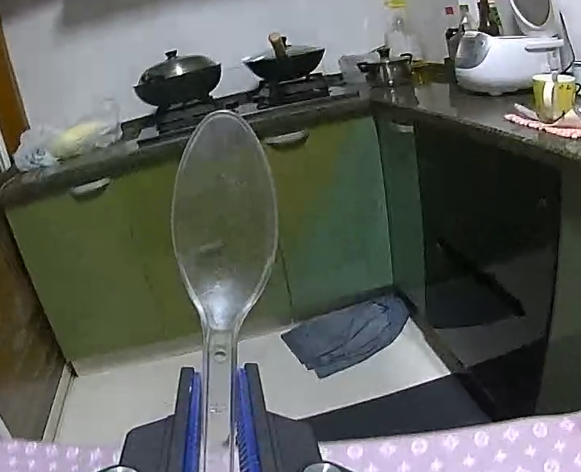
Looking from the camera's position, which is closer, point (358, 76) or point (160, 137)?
point (160, 137)

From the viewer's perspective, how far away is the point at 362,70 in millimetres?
1724

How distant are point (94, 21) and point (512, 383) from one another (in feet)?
6.347

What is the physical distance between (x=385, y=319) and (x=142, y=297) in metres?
0.880

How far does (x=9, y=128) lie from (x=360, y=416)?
1.625 metres

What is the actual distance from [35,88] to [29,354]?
110.5 centimetres

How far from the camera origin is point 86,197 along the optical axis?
4.843ft

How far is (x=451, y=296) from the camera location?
4.523ft

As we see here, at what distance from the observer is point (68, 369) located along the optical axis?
1711 mm

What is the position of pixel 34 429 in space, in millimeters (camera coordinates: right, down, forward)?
(-778, 600, 1280)

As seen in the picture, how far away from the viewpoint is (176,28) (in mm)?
1839

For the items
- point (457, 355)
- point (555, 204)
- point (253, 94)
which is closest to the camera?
point (555, 204)

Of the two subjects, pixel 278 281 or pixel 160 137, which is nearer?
pixel 160 137

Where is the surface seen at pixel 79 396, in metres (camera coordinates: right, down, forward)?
(-0.763, 0.589, 1.612)

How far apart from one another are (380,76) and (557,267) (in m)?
1.127

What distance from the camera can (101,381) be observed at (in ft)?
5.525

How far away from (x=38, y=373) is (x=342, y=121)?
1316 mm

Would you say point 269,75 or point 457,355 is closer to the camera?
point 457,355

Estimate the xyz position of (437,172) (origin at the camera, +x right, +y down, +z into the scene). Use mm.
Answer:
(393, -170, 1256)

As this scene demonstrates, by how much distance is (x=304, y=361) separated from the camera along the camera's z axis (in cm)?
165.3

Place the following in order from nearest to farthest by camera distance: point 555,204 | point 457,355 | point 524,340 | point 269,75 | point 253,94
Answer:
point 555,204, point 524,340, point 457,355, point 269,75, point 253,94

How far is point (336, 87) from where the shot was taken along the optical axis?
1763 millimetres

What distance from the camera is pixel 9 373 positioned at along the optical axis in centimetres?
123.2
